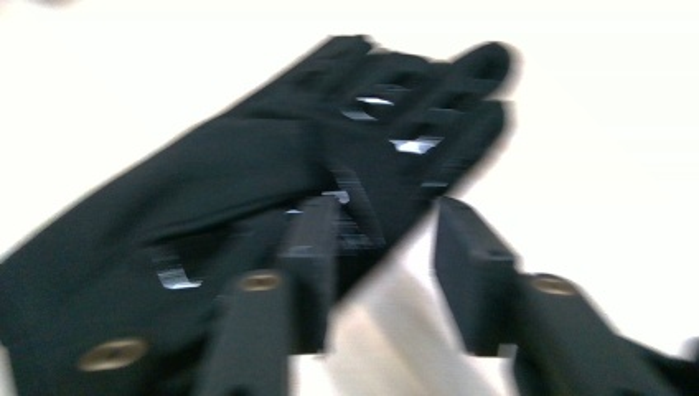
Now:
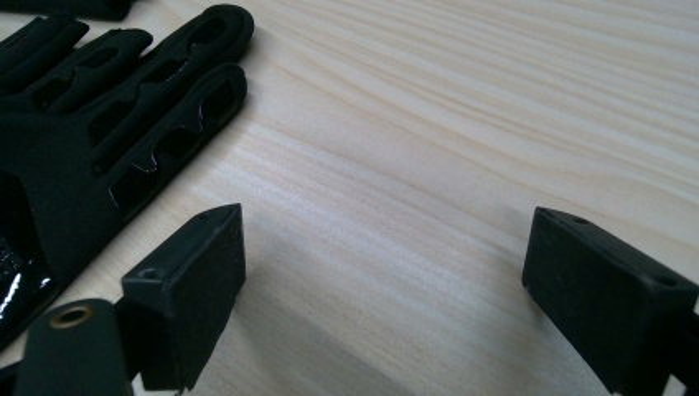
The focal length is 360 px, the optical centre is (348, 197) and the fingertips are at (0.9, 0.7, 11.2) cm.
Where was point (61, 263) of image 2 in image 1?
[386, 235]
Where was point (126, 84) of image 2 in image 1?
[418, 108]
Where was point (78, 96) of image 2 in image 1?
[383, 112]
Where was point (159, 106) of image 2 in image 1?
[445, 131]
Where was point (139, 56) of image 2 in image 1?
[424, 84]
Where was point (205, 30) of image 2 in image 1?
[473, 65]
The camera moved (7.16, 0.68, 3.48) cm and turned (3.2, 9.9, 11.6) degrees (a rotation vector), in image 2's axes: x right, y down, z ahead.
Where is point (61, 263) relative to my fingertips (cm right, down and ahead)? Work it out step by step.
Match in image 1: (386, 235)
Lens distortion: small
Without the rotation = (386, 235) rotated by (-3.2, -9.9, -11.6) degrees = (333, 253)
Shift in x = 333 - 61 = 272 px
Pixels from centre = 333 - 348 = -15 px
Depth = (focal length * move right - pixels from centre * move ahead) / shift = (360 * 7.16 - (-15) * 3.48) / 272 = (2577.6 - (-52.2)) / 272 = 2629.8 / 272 = 9.7 cm
Right of the camera = (x - centre x) * depth / focal length = (61 - 348) * 9.7 / 360 = -7.7 cm
Down from the camera = (y - centre y) * depth / focal length = (263 - 197) * 9.7 / 360 = 1.8 cm
Offset = (right, down, depth) - fingertips = (-7.7, 1.8, 9.7) - (0.9, 0.7, 11.2) = (-8.6, 1.1, -1.5) cm
Is that point where the fingertips would close? no
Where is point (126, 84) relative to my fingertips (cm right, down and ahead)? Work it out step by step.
Match in image 1: (418, 108)
Lens distortion: small
Without the rotation = (418, 108) rotated by (-3.2, -9.9, -11.6) degrees = (338, 124)
Shift in x = 338 - 126 = 212 px
Pixels from centre = 338 - 348 = -10 px
Depth = (focal length * move right - pixels from centre * move ahead) / shift = (360 * 7.16 - (-10) * 3.48) / 212 = (2577.6 - (-34.8)) / 212 = 2612.4 / 212 = 12.3 cm
Right of the camera = (x - centre x) * depth / focal length = (126 - 348) * 12.3 / 360 = -7.6 cm
Down from the camera = (y - centre y) * depth / focal length = (84 - 197) * 12.3 / 360 = -3.9 cm
Offset = (right, down, depth) - fingertips = (-7.6, -3.9, 12.3) - (0.9, 0.7, 11.2) = (-8.5, -4.6, 1.1) cm
Is that point where the fingertips would close? no
